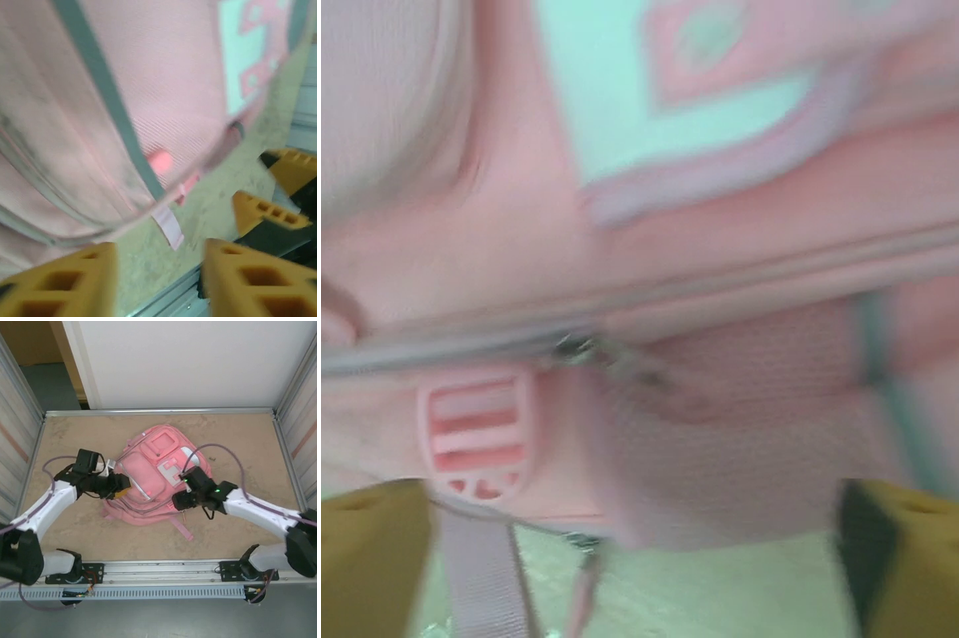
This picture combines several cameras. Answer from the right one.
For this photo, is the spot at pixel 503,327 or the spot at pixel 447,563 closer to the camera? spot at pixel 503,327
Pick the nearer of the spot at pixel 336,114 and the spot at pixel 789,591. spot at pixel 336,114
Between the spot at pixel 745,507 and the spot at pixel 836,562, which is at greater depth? spot at pixel 836,562
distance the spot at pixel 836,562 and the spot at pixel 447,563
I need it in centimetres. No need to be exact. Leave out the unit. 13
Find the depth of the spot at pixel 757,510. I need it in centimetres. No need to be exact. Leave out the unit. 14
